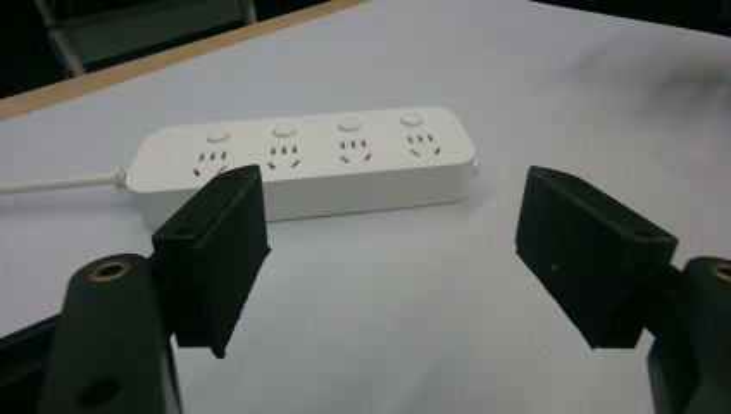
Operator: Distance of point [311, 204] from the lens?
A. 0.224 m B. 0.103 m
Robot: A
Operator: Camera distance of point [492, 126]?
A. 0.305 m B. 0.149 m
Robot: A
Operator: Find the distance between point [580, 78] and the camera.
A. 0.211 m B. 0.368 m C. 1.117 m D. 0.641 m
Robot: B
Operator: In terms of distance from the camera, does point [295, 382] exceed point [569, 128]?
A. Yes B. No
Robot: B
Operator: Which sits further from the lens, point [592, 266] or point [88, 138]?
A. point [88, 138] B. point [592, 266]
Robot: A
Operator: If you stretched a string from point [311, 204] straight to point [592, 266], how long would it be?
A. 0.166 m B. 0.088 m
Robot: A
